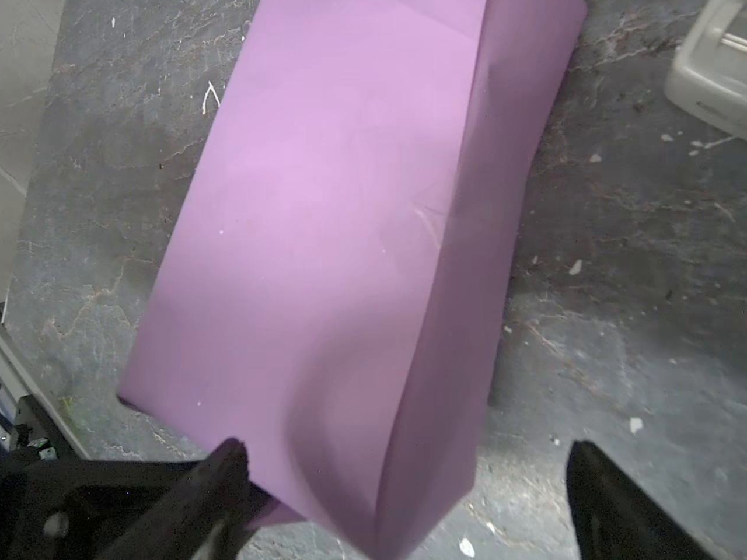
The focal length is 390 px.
Prompt: State the up/down offset of the paper @ (335, 187) from the gripper's pointing line in the tool frame. Give it in centimeters. A rough figure will do.
Response: up by 4 cm

Prompt: For alignment with the paper @ (335, 187), is a rightward move of the end effector required? Write 1 for yes and 0 for no.
Response: 0

Prompt: find the forward offset of the paper @ (335, 187) from the fingertips along the gripper's pointing direction
Give it in centimeters. A rough figure will do.
Response: roughly 7 cm

